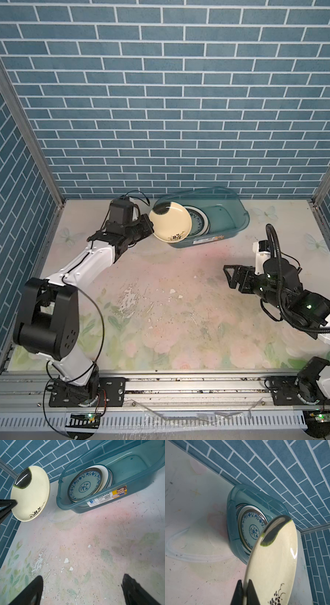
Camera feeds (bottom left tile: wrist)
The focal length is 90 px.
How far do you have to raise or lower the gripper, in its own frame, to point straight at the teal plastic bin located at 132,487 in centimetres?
Up 6.0 centimetres.
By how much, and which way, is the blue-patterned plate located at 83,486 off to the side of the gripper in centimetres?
Right 1.3 centimetres.
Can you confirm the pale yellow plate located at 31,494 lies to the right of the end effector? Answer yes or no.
No.
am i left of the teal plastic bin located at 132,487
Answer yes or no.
Yes.
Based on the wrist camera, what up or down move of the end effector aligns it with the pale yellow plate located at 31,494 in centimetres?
Up 3.8 centimetres.
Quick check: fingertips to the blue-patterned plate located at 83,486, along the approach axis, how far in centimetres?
34.8 centimetres.
